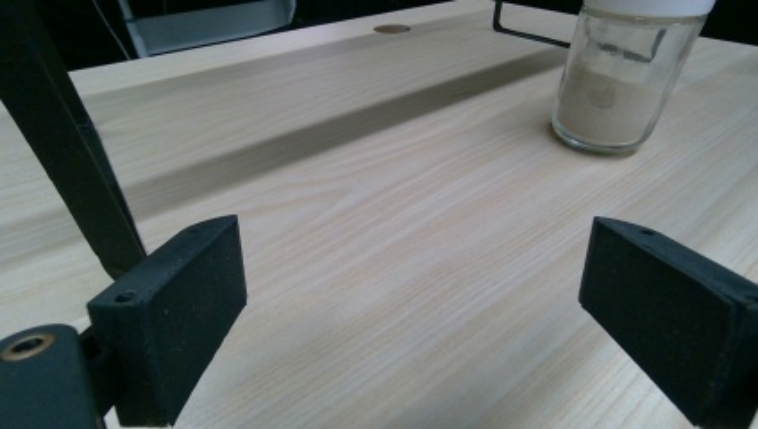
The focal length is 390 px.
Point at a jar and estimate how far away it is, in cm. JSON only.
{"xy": [615, 84], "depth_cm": 18.3}
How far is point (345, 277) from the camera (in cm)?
14.4
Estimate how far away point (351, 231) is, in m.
0.165
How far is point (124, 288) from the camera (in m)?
0.063
